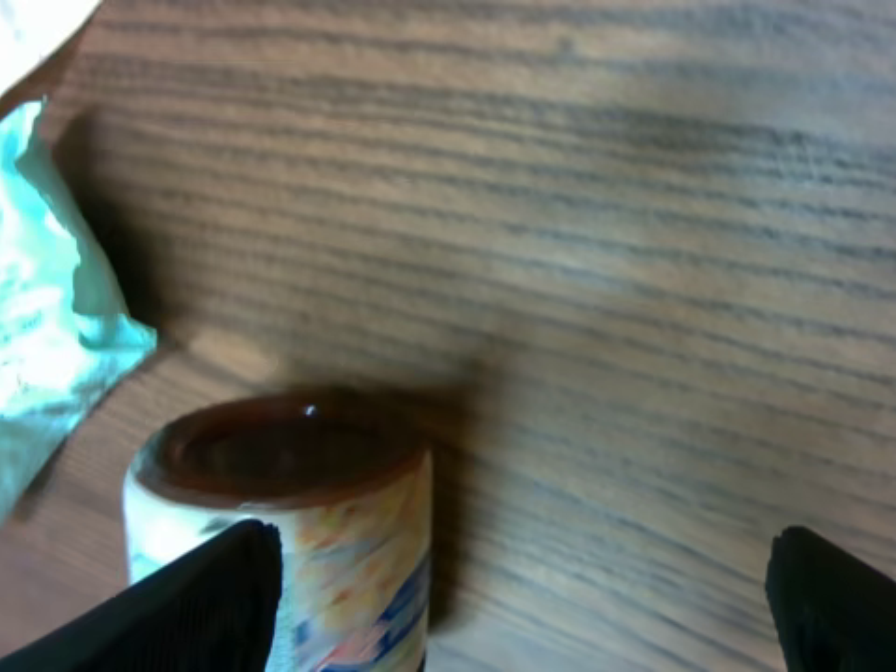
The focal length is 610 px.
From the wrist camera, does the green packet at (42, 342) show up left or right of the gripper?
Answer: Left
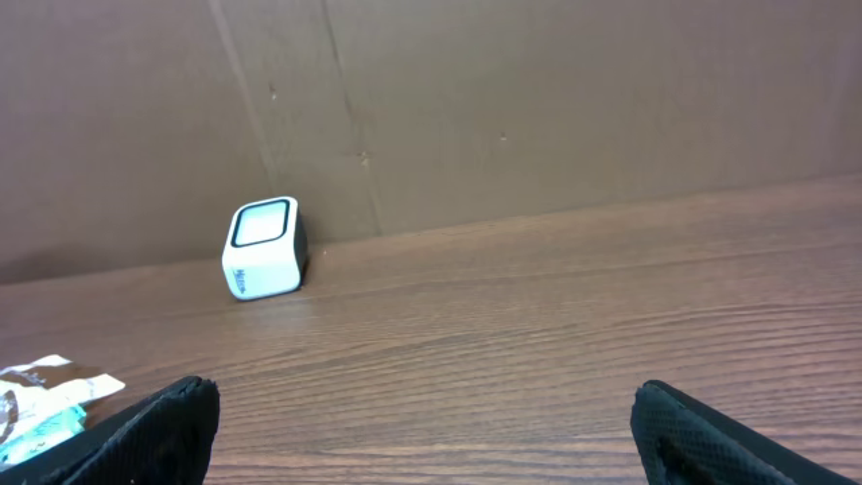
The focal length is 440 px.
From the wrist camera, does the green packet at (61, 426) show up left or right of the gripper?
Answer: Left
